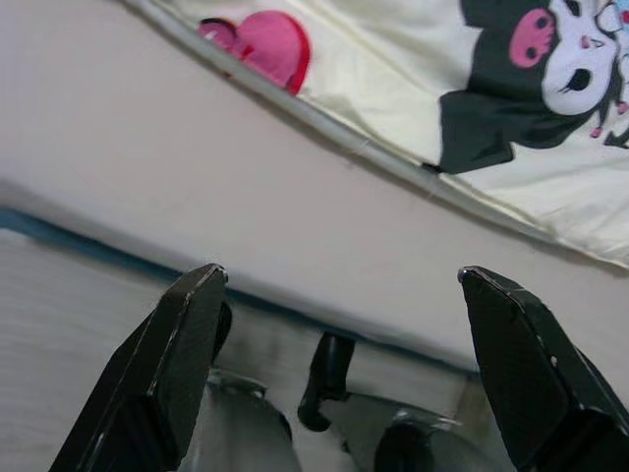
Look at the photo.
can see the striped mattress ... false
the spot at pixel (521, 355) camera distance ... 7.9 cm
